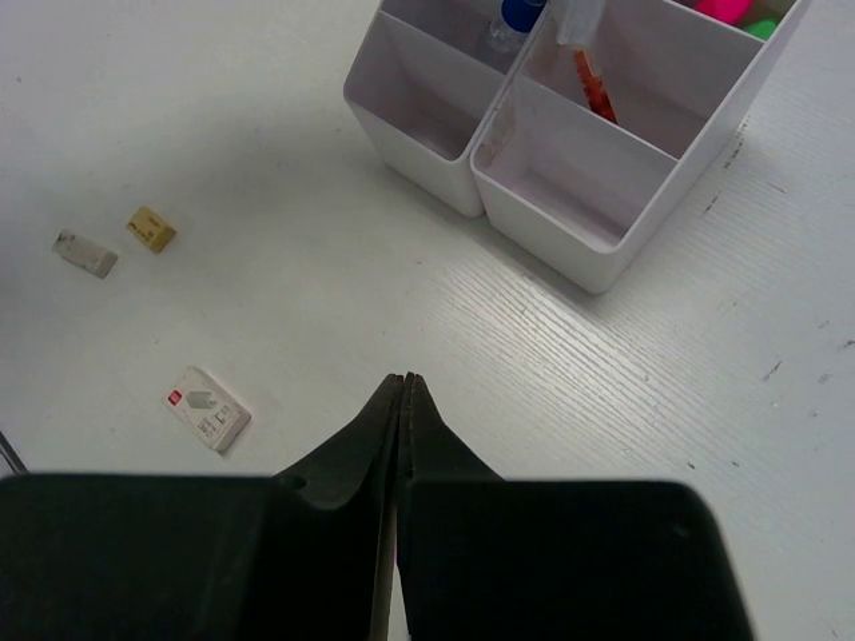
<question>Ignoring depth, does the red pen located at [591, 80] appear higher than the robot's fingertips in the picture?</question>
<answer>yes</answer>
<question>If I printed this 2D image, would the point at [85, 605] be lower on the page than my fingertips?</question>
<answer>yes</answer>
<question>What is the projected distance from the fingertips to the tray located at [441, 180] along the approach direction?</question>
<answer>about 191 mm</answer>
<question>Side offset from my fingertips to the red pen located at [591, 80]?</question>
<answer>right 88 mm</answer>
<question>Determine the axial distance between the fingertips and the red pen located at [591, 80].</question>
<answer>about 184 mm</answer>
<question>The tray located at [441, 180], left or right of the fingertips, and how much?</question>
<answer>right 13 mm</answer>
